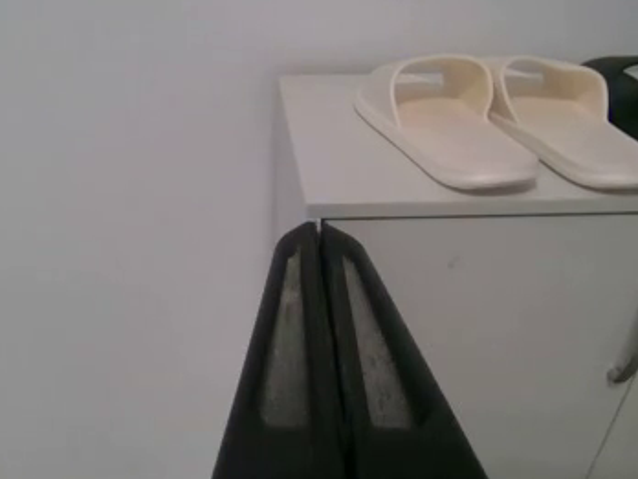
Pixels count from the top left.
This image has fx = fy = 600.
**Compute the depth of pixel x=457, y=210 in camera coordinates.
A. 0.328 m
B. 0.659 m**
A. 0.328 m

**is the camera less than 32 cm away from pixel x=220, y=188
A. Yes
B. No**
B. No

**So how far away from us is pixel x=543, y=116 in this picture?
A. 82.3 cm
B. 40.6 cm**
B. 40.6 cm

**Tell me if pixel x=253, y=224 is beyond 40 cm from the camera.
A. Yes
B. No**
A. Yes

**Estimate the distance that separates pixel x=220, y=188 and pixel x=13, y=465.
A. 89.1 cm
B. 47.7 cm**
B. 47.7 cm

